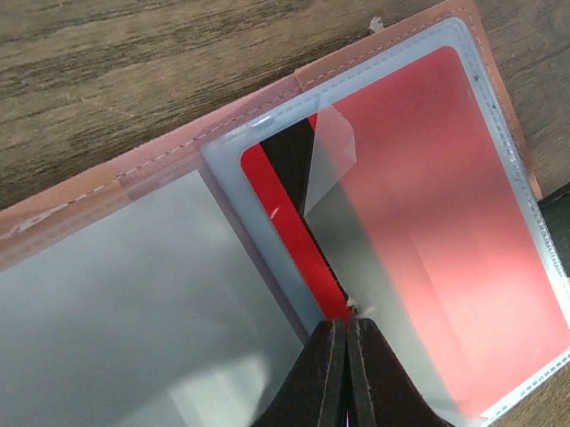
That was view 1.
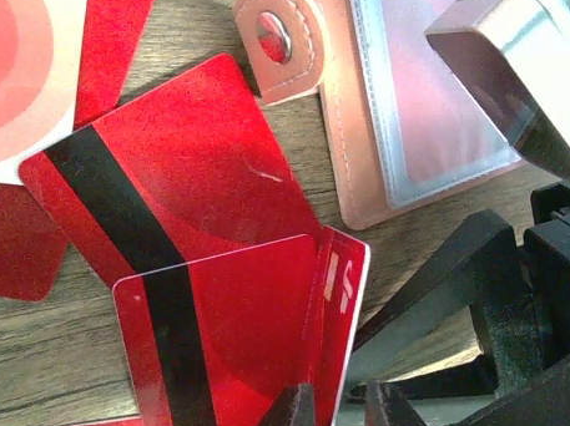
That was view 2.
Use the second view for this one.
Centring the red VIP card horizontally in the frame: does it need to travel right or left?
Right
